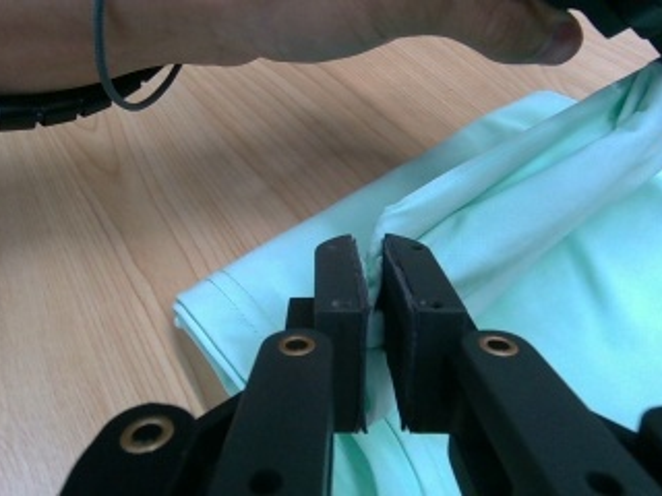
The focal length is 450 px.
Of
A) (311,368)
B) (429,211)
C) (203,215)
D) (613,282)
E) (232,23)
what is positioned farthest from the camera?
(203,215)

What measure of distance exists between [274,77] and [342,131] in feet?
0.203

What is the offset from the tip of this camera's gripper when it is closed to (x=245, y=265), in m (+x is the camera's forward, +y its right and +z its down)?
(0.057, -0.041, 0.000)

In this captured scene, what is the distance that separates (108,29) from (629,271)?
210 millimetres

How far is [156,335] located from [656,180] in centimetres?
22.1

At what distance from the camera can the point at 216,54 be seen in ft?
0.532

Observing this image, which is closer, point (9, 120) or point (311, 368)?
point (311, 368)

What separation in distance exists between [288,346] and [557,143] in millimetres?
116

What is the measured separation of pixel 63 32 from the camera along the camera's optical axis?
0.490 ft

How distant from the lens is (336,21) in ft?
0.460

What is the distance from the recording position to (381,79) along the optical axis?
254 mm

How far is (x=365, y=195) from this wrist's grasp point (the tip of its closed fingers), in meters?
0.089

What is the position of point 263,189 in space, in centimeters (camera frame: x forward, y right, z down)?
(20.7, -3.1, -2.7)

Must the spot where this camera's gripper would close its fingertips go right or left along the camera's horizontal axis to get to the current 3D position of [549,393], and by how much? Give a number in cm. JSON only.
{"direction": "right", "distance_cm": 2.1}

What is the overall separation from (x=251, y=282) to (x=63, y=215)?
0.331 ft

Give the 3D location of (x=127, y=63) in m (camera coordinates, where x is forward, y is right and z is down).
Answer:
(0.162, -0.074, -0.068)

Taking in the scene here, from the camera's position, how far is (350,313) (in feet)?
0.251

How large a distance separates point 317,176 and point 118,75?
0.298 ft

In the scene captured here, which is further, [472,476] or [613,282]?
[613,282]

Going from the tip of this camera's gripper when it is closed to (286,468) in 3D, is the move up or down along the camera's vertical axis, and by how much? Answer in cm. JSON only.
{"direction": "down", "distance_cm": 1.8}

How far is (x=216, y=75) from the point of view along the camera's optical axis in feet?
0.850

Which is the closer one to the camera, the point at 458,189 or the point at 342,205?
the point at 458,189

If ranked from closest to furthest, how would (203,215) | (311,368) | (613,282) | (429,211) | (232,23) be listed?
(311,368), (429,211), (232,23), (613,282), (203,215)

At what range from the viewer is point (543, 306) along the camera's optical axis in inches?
6.58

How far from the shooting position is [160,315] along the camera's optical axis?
0.554ft

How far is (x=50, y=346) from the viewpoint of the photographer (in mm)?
162

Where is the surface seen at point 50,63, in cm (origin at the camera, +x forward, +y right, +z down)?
(15.7, -9.9, -6.5)
